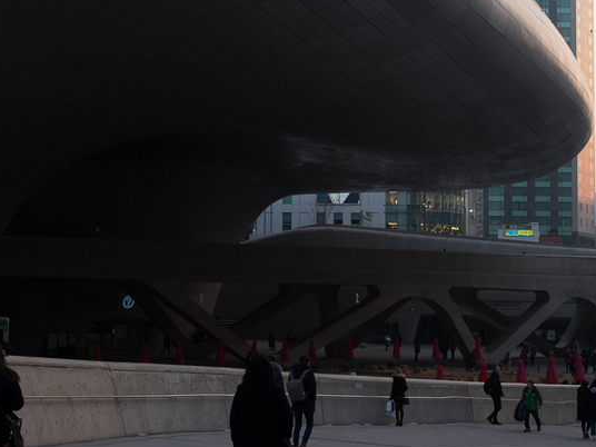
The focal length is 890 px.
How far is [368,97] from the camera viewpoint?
2526cm

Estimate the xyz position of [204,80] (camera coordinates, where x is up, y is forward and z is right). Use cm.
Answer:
(390, 2406, -256)

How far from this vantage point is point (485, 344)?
57993 millimetres

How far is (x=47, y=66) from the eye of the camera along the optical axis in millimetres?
21581

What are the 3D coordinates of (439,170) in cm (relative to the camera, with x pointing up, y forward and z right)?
(233, 3958, 616)

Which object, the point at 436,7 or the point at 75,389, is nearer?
the point at 75,389

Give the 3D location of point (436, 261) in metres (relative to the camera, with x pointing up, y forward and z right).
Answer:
(-1.76, 42.23, 6.38)

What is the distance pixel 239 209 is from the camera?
47.9 metres

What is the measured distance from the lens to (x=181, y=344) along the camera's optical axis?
1447 inches

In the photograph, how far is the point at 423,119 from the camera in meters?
27.9

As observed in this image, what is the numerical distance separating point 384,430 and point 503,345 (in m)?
26.5

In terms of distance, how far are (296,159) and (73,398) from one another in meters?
28.0

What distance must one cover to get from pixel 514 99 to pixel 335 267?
1514 centimetres

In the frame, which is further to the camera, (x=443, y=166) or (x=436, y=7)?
(x=443, y=166)

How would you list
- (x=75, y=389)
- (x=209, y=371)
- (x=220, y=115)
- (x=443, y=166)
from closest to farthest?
(x=75, y=389) → (x=209, y=371) → (x=220, y=115) → (x=443, y=166)

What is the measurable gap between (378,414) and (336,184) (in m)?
29.2

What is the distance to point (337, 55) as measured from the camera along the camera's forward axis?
71.4 feet

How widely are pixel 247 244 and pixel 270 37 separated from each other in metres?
20.4

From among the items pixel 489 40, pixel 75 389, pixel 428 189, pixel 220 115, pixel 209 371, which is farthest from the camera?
pixel 428 189

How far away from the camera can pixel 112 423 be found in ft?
40.8

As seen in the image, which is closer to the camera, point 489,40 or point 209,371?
point 209,371

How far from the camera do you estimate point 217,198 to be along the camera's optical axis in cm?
4452

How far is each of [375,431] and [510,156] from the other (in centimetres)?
2064
